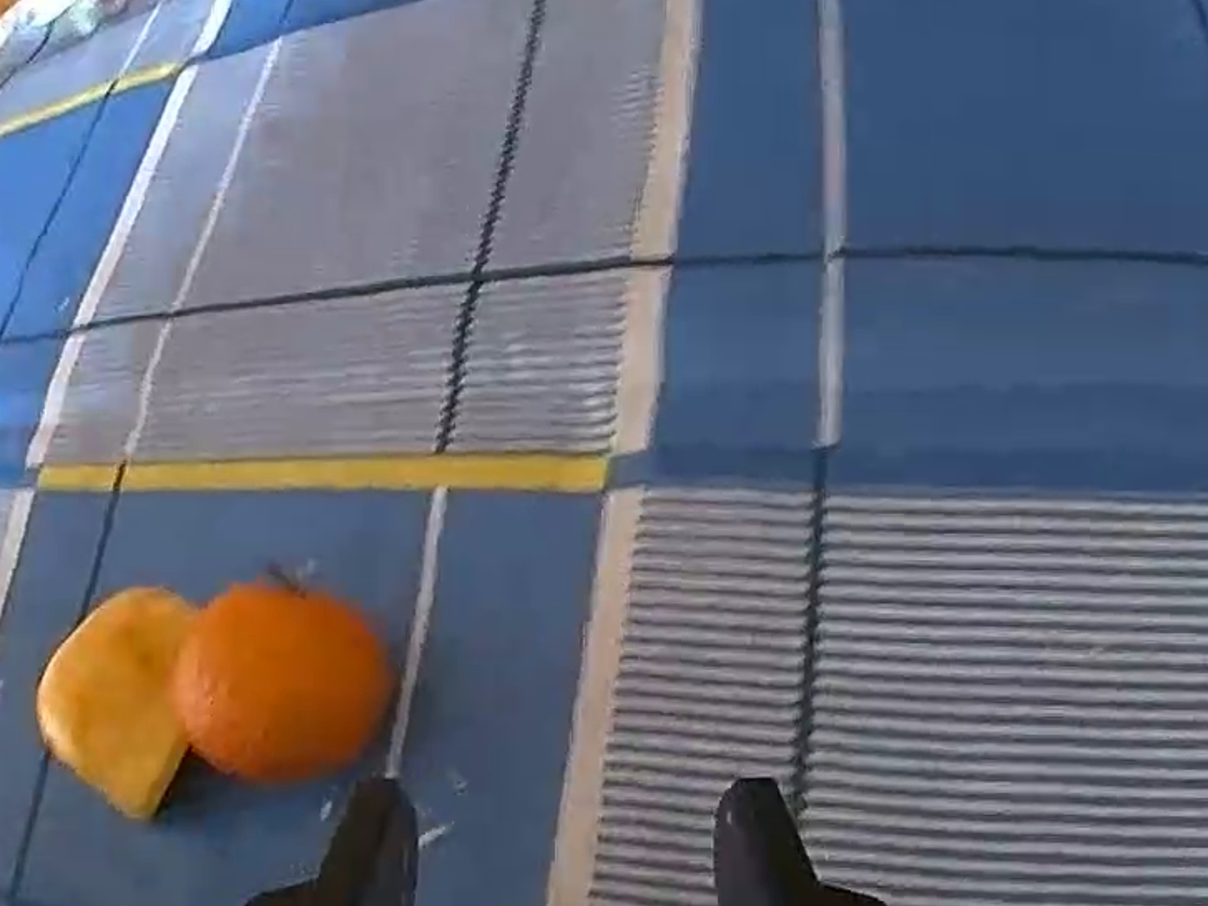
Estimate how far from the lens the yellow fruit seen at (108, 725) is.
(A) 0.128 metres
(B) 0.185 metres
B

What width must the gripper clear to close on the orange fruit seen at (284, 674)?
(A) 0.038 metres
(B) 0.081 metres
A

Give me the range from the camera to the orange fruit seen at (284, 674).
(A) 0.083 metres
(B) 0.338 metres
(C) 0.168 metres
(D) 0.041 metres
C

